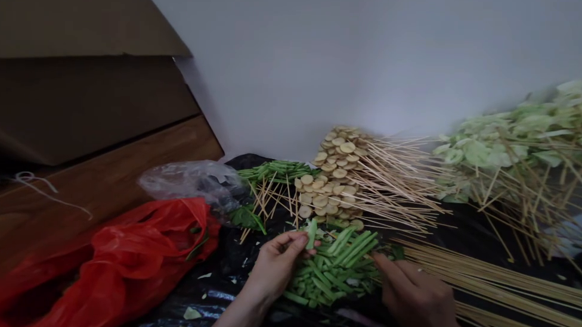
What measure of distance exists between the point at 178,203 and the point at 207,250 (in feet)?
0.428

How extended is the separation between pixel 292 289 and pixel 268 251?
104 mm

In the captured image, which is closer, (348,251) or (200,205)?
(348,251)

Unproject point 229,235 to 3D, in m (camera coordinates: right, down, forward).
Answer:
(-0.133, 0.210, 0.407)

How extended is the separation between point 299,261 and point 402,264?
0.176 metres

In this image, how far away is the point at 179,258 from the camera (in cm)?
32.3

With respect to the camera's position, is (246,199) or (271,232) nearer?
(271,232)

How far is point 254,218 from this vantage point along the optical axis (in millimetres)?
405

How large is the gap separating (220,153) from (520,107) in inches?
32.93

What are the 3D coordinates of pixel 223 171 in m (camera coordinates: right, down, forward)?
(-0.157, 0.030, 0.478)

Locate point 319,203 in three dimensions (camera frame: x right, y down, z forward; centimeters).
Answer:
(6.4, 11.8, 39.3)

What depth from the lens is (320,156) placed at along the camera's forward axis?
440mm

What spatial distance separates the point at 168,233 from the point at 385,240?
420 mm

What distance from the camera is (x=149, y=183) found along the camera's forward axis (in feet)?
1.465

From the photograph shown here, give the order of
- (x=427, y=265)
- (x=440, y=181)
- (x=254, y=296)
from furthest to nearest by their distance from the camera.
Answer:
(x=440, y=181), (x=427, y=265), (x=254, y=296)

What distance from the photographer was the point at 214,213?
469mm

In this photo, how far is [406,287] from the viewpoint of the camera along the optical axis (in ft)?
0.545

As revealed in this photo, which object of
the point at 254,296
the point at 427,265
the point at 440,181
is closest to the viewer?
the point at 254,296

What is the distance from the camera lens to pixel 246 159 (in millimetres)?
671

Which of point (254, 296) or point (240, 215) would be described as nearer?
point (254, 296)

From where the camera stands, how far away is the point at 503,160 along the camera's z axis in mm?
314

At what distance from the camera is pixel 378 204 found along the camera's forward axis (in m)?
0.348

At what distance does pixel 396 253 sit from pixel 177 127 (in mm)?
668
